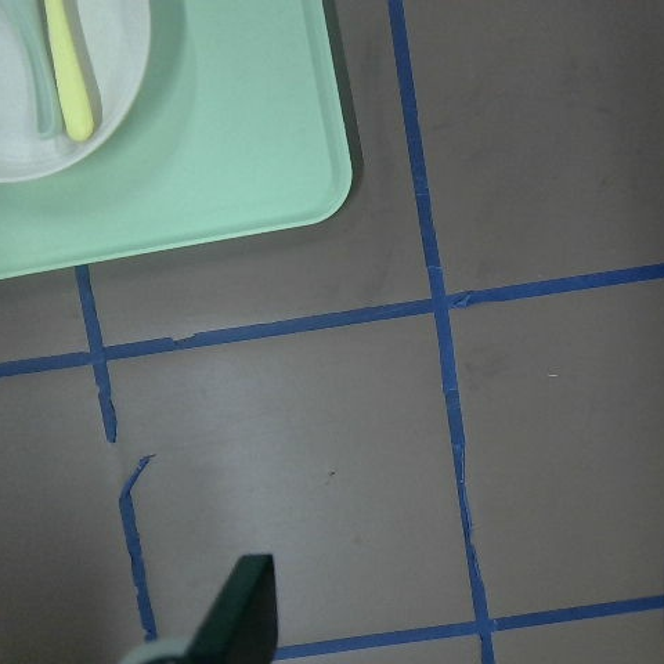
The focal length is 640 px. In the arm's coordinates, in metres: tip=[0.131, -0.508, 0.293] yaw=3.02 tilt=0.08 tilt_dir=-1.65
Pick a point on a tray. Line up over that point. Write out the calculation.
Tray: at (230, 148)
Going straight down, the gripper lands at: (441, 404)
Offset right in the picture ~ -0.141 m
Offset up in the picture ~ 0.182 m
Picture right, in the arm's axes = (cos(yaw), sin(yaw)) = (cos(3.02), sin(3.02)) = (-0.993, 0.121)
Picture up, in the arm's axes = (-sin(yaw), cos(yaw)) = (-0.121, -0.993)
Move = offset right * picture right + offset up * picture up = -0.141 * (-0.993, 0.121) + 0.182 * (-0.121, -0.993) = (0.118, -0.198) m
Goal = tip + move = (0.131, -0.508) + (0.118, -0.198) = (0.249, -0.706) m
Distance to move = sqrt(0.118**2 + (-0.198)**2) = 0.230 m
Lined up to begin with (within 0.02 m)? 0.230 >= 0.02, so no
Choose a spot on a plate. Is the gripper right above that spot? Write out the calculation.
Plate: at (11, 152)
Going straight down, the gripper lands at: (441, 404)
Offset right in the picture ~ -0.293 m
Offset up in the picture ~ 0.184 m
Picture right, in the arm's axes = (cos(yaw), sin(yaw)) = (cos(3.02), sin(3.02)) = (-0.993, 0.121)
Picture up, in the arm's axes = (-sin(yaw), cos(yaw)) = (-0.121, -0.993)
Move = offset right * picture right + offset up * picture up = -0.293 * (-0.993, 0.121) + 0.184 * (-0.121, -0.993) = (0.269, -0.218) m
Goal = tip + move = (0.131, -0.508) + (0.269, -0.218) = (0.400, -0.726) m
Distance to move = sqrt(0.269**2 + (-0.218)**2) = 0.346 m
Lined up (within 0.02 m)? 0.346 >= 0.02, so no
